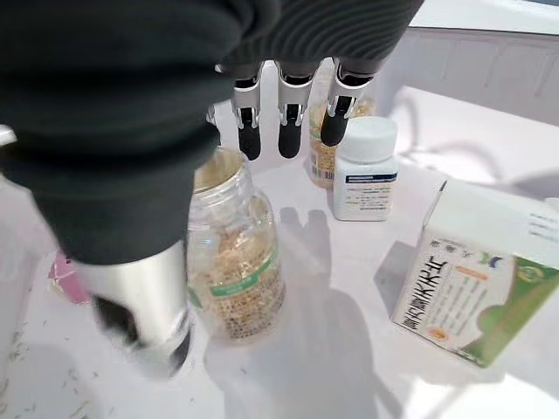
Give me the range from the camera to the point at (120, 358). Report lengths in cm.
14.7
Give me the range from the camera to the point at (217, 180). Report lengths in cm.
10.4
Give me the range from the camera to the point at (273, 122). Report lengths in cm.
25.2
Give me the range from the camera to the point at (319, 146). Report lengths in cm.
23.1
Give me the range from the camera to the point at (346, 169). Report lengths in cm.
18.4
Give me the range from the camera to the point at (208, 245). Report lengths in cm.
11.0
